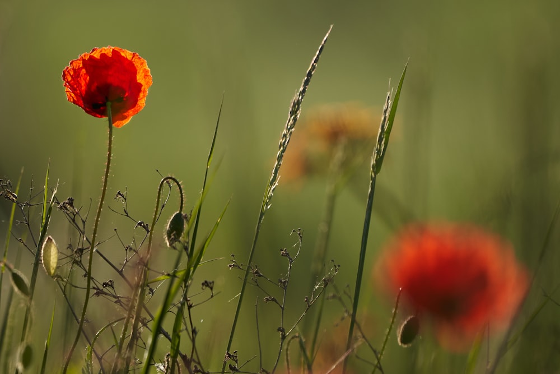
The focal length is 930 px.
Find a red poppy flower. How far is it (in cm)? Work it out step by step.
Pixel: (455, 279)
Opposite edges: (386, 250), (517, 305)
Apparent span = √((517 - 386)² + (305 - 250)²) = 142 px
Physical span ≈ 6.2 cm
Distance from the camera = focal length · physical span / apparent span = 930 · 6.2 / 142 = 40.6 cm
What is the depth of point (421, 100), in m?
0.49
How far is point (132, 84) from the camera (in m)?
0.33
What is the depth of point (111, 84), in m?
0.33
